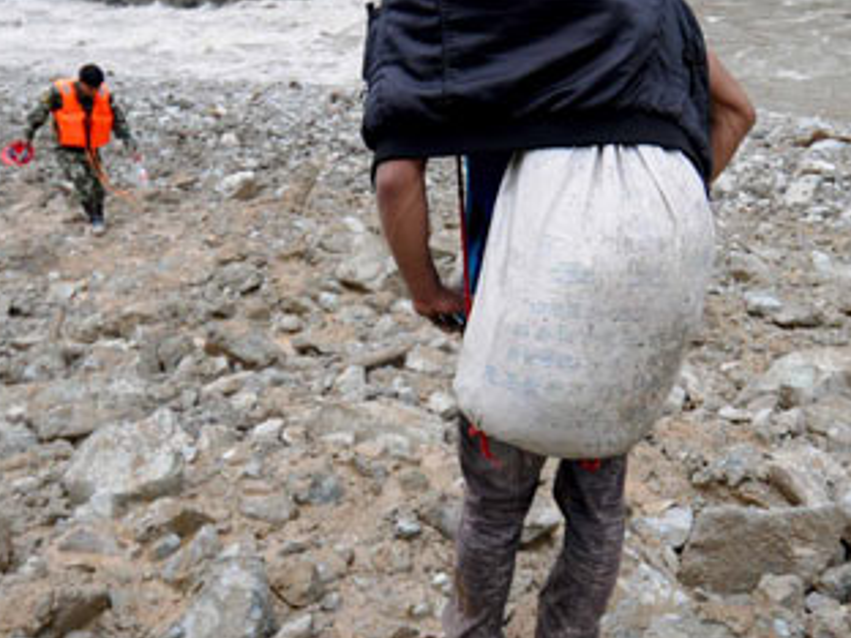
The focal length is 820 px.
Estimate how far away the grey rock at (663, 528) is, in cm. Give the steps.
Edge pixels: (633, 527), (691, 527)
Actual span ≈ 16.9 cm
Span in pixels = 691 - 633 = 58 px
Depth = focal length × actual span / span in pixels = 820 × 16.9 / 58 = 238.9 cm
